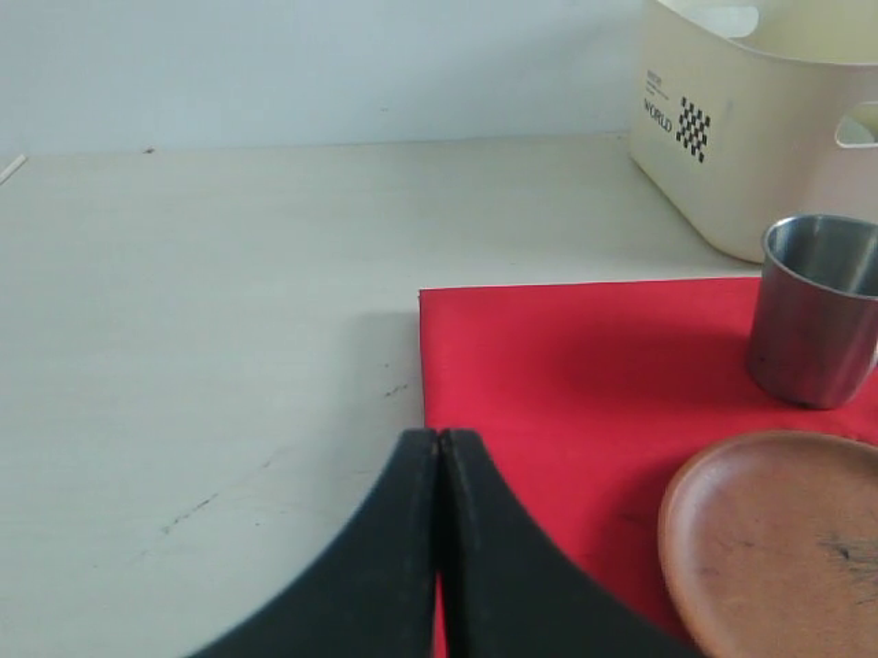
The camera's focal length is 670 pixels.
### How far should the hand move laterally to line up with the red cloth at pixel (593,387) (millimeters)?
Right by 83 mm.

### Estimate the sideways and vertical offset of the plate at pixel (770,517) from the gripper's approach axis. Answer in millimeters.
Right by 141 mm; down by 118 mm.

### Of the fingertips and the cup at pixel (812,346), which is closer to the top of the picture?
The cup at pixel (812,346).

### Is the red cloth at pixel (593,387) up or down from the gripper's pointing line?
Down.

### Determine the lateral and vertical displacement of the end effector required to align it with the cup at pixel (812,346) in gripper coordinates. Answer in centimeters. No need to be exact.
Right by 18 cm; down by 6 cm.

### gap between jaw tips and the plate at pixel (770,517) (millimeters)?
231 mm.

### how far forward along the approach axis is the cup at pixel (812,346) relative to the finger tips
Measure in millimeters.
195 mm.

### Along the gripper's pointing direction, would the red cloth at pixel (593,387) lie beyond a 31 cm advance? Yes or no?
No.

